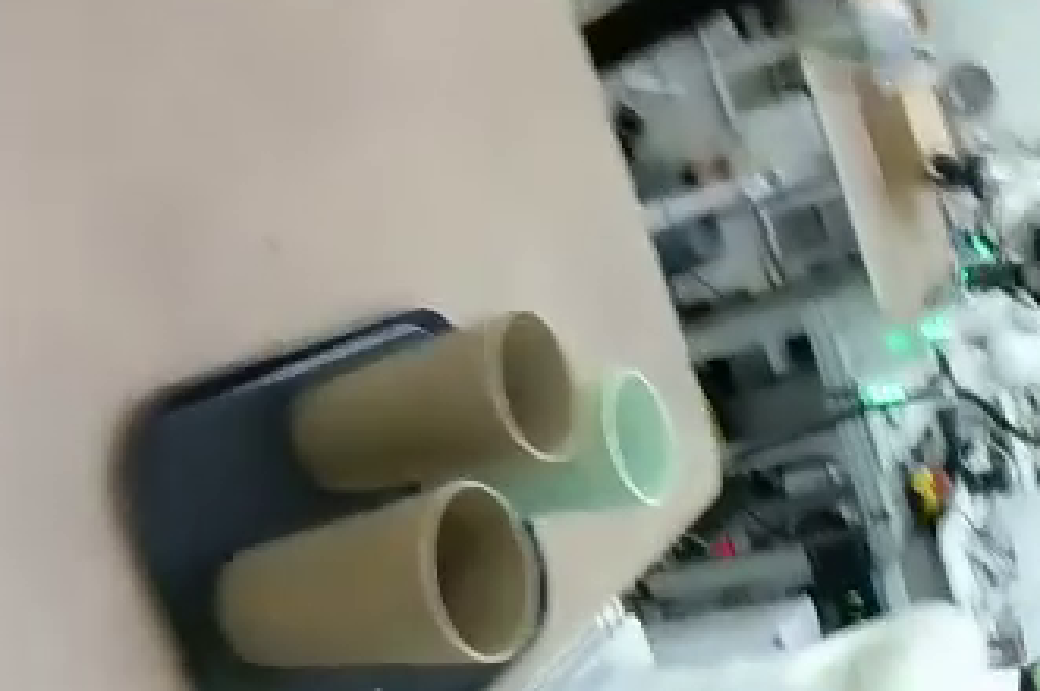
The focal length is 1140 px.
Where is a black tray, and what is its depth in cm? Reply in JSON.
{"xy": [212, 478], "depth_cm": 59.8}
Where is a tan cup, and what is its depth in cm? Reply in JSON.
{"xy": [422, 579], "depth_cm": 49.5}
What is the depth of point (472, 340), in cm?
59.5
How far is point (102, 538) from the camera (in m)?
0.52
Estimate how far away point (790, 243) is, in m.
3.09
